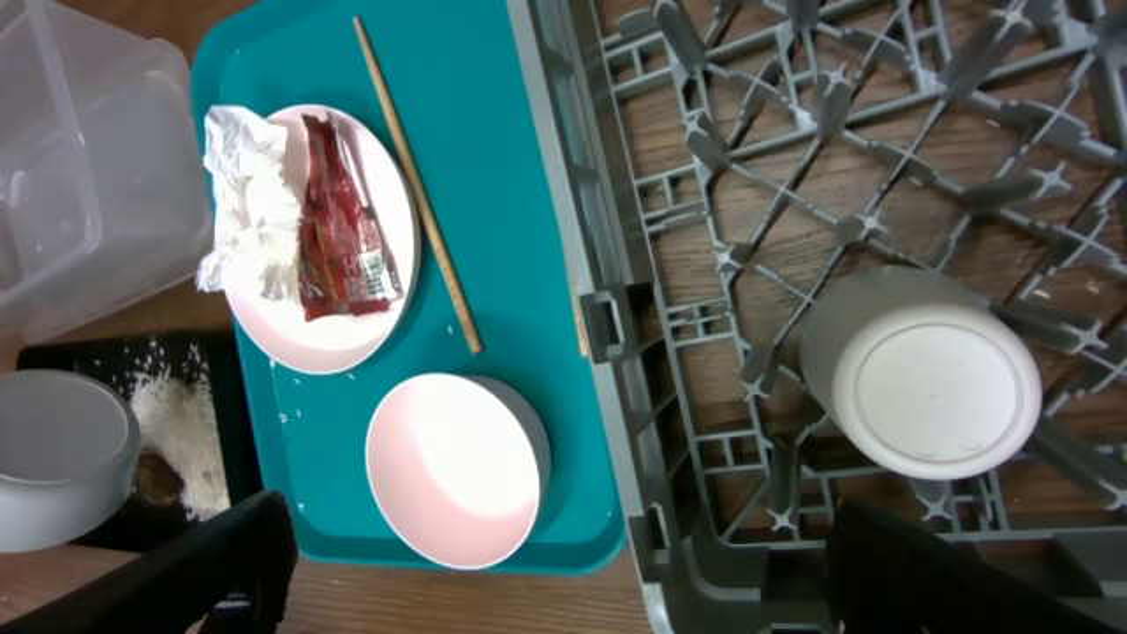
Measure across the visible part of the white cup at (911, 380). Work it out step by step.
True size ≈ 5.6 cm
Edge pixels: (851, 438), (986, 309)
Size in the image = √((986 − 851)² + (438 − 309)²) = 187 px
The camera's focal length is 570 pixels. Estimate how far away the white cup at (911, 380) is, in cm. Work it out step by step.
Depth = focal length × true size / size in the image = 570 × 5.6 / 187 = 17.1 cm
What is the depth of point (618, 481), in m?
0.237
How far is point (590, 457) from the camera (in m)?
0.348
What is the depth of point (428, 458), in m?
0.380
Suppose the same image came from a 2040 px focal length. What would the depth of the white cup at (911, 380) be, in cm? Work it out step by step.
Depth = focal length × true size / size in the image = 2040 × 5.6 / 187 = 61.1 cm
